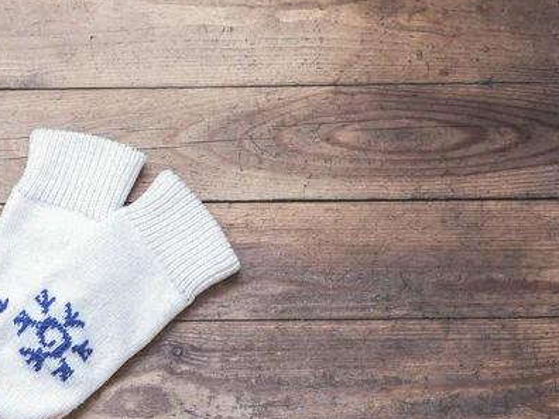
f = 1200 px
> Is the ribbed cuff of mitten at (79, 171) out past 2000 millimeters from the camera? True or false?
False.
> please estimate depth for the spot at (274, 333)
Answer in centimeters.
Close to 99.9 centimeters.
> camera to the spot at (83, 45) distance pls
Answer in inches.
40.9 inches, roughly.
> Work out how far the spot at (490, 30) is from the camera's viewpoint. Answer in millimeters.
Estimated at 1051 millimeters.
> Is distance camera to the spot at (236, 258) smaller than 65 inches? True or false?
True.
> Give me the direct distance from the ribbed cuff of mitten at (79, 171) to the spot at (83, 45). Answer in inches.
Best guess: 4.5 inches.
